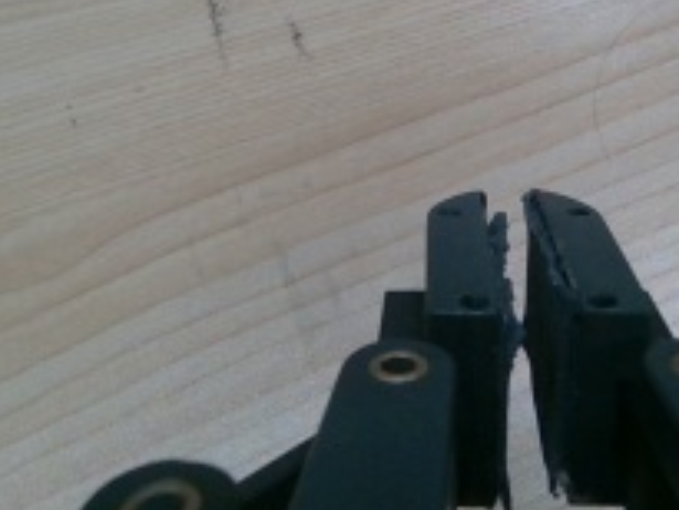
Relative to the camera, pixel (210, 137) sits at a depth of 189 mm.
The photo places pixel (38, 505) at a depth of 153 mm.
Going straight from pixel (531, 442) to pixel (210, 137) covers 111 mm.
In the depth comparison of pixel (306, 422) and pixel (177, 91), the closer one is pixel (306, 422).
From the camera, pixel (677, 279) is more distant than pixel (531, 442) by 20 mm.
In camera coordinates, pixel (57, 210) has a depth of 186 mm.
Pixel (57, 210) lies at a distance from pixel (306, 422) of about 84 mm.
